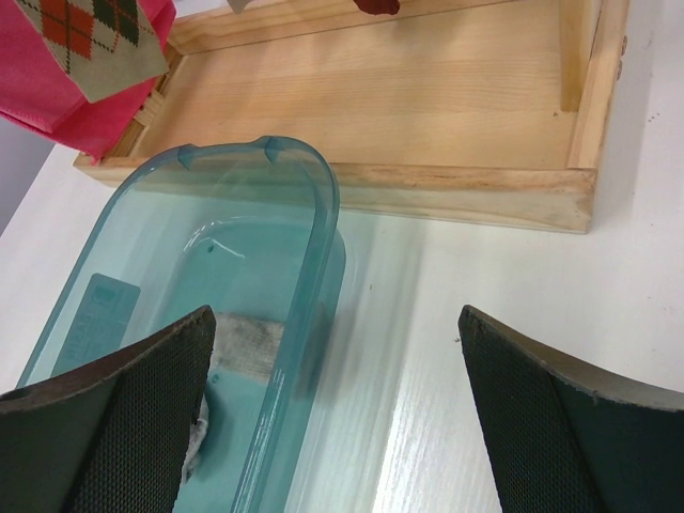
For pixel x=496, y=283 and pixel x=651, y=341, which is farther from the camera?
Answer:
Pixel x=496, y=283 is the farther one.
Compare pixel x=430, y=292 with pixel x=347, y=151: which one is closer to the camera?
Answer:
Pixel x=430, y=292 is closer to the camera.
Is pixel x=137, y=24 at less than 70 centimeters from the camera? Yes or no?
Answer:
yes
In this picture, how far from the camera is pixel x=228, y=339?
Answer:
Depth: 32.0 centimeters.
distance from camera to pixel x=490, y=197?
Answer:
26.6 centimeters from the camera.
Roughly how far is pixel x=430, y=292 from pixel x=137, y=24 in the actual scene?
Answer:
31.4 centimeters
